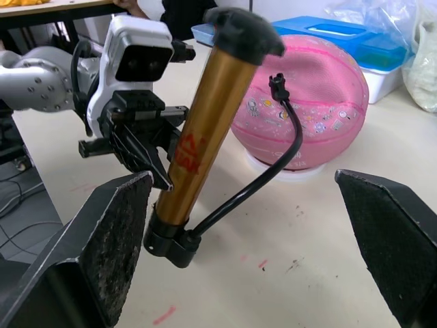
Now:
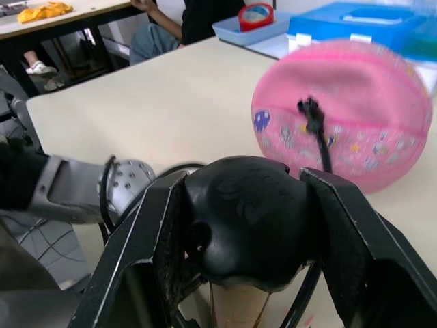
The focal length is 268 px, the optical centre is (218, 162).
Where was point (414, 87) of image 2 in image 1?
[354, 72]
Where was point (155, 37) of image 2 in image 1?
hidden
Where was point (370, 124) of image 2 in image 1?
[321, 101]
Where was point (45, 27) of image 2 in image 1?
[17, 14]
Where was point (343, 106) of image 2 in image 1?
[300, 87]
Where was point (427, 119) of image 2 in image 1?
[364, 100]
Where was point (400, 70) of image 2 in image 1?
[344, 58]
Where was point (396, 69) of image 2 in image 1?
[341, 57]
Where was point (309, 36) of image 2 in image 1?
hidden
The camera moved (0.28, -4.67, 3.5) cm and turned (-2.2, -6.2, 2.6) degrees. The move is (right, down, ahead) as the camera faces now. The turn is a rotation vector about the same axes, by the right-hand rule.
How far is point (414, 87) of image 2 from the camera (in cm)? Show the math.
In image 1: (354, 72)
Lens distortion: small
With the camera's turn undone = (354, 72) rotated by (2.2, 6.2, -2.6) degrees = (390, 47)
Disparity in y = 47 - 87 = -40 px
Pixels from centre = 47 - 162 = -115 px
Depth = (focal length * move down - pixels from centre * move ahead) / disparity = (268 * (-4.67) - (-115) * 3.5) / (-40) = (-1251.56 - (-402.5)) / (-40) = -849.06 / (-40) = 21.2 cm
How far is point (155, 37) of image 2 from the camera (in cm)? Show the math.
In image 1: hidden, so can't triangulate
Depth by eye: about 133.0 cm
